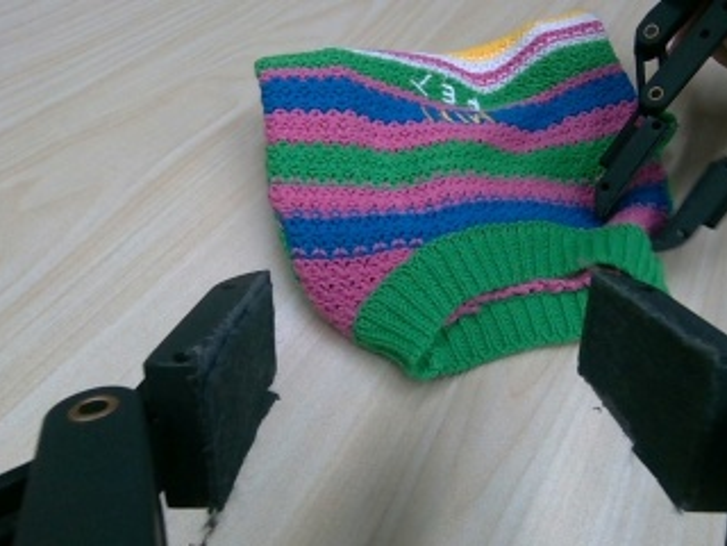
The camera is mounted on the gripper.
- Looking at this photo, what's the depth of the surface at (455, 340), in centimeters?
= 16.0
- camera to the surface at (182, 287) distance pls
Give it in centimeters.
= 17.0
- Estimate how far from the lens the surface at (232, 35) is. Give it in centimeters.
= 26.1
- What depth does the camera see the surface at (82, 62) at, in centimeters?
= 23.8
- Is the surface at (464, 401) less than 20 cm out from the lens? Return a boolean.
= true
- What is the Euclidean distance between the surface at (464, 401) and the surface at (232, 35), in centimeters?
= 22.1
